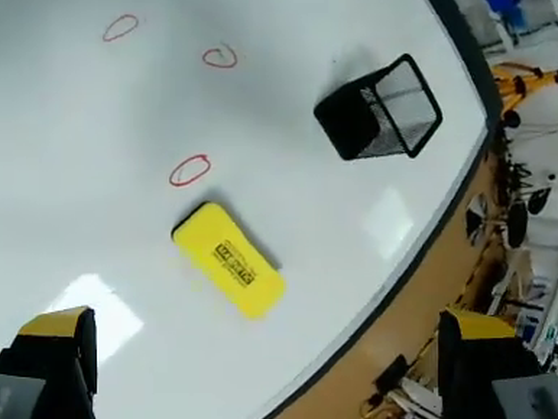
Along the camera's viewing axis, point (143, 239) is 24.8 cm out.
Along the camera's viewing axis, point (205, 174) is 26.9 cm out.
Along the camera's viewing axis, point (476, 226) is 187.5 cm out.
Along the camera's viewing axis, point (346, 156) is 32.7 cm out.
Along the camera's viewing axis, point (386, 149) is 27.9 cm out.
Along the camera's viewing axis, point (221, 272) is 25.4 cm out.
